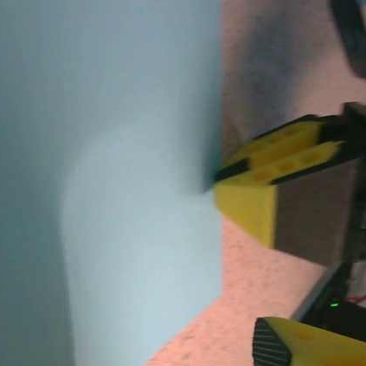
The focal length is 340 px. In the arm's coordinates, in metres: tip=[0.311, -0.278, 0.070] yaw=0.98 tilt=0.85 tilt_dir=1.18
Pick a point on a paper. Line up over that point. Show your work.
Paper: pixel (58, 173)
Going straight down, the gripper lands at: (55, 263)
Gap right in the picture ~ 0.005 m
Gap up in the picture ~ 0.034 m
Picture right, in the arm's axes = (cos(yaw), sin(yaw)) = (cos(0.98), sin(0.98)) = (0.557, 0.830)
Picture up, in the arm's axes = (-sin(yaw), cos(yaw)) = (-0.830, 0.557)
Move = gap right * picture right + gap up * picture up = 0.005 * (0.557, 0.830) + 0.034 * (-0.830, 0.557) = (-0.025, 0.023) m
New position = tip + move = (0.311, -0.278) + (-0.025, 0.023) = (0.286, -0.255) m
Distance to move = sqrt((-0.025)**2 + 0.023**2) = 0.034 m
Lined up already (within 0.02 m)? 0.034 >= 0.02, so no
